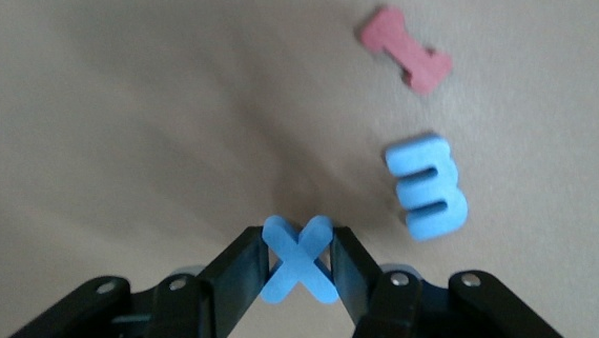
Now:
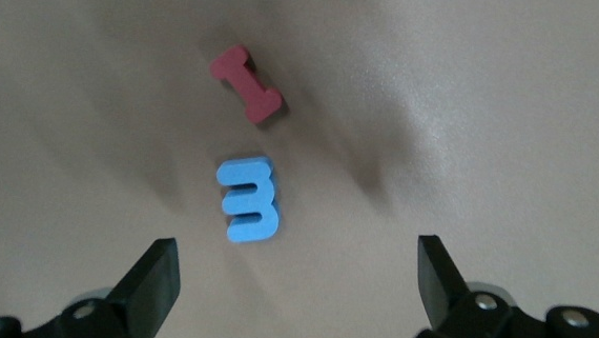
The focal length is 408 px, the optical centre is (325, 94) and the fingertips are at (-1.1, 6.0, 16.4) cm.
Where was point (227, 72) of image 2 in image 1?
[385, 38]
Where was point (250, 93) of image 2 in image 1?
[415, 59]
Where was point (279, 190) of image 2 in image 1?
[459, 170]
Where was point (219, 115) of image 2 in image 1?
[375, 95]
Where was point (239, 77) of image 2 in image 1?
[399, 42]
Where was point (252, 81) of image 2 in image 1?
[415, 45]
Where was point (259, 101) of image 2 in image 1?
[426, 67]
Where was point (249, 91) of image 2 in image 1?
[413, 57]
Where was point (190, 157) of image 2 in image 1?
[344, 154]
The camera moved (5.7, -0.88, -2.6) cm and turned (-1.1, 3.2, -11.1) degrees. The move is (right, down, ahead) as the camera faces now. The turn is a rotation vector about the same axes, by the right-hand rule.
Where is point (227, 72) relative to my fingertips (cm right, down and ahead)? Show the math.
Same point in image 1: (385, 38)
Lens distortion: small
Corrected for the turn = (385, 38) rotated by (1.1, -3.2, 11.1) degrees = (372, 41)
Disparity in x = 372 - 227 = 145 px
Pixels from centre = 372 - 325 = 47 px
Depth = (focal length * move right - pixels from centre * move ahead) / disparity = (408 * 5.7 - 47 * (-2.6)) / 145 = (2325.6 - (-122.2)) / 145 = 2447.8 / 145 = 16.9 cm
Right of the camera = (x - centre x) * depth / focal length = (227 - 325) * 16.9 / 408 = -4.1 cm
Down from the camera = (y - centre y) * depth / focal length = (72 - 94) * 16.9 / 408 = -0.9 cm
Offset = (right, down, depth) - fingertips = (-4.1, -0.9, 16.9) - (-1.1, 6.0, 16.4) = (-3.0, -6.9, 0.5) cm
Between the fingers? no
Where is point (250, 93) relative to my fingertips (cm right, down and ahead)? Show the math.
Same point in image 1: (415, 59)
Lens distortion: small
Corrected for the turn = (415, 59) rotated by (1.1, -3.2, 11.1) degrees = (397, 67)
Disparity in x = 397 - 250 = 147 px
Pixels from centre = 397 - 325 = 72 px
Depth = (focal length * move right - pixels from centre * move ahead) / disparity = (408 * 5.7 - 72 * (-2.6)) / 147 = (2325.6 - (-187.2)) / 147 = 2512.8 / 147 = 17.1 cm
Right of the camera = (x - centre x) * depth / focal length = (250 - 325) * 17.1 / 408 = -3.1 cm
Down from the camera = (y - centre y) * depth / focal length = (93 - 94) * 17.1 / 408 = 0.0 cm
Offset = (right, down, depth) - fingertips = (-3.1, 0.0, 17.1) - (-1.1, 6.0, 16.4) = (-2.0, -6.0, 0.7) cm
Between the fingers? no
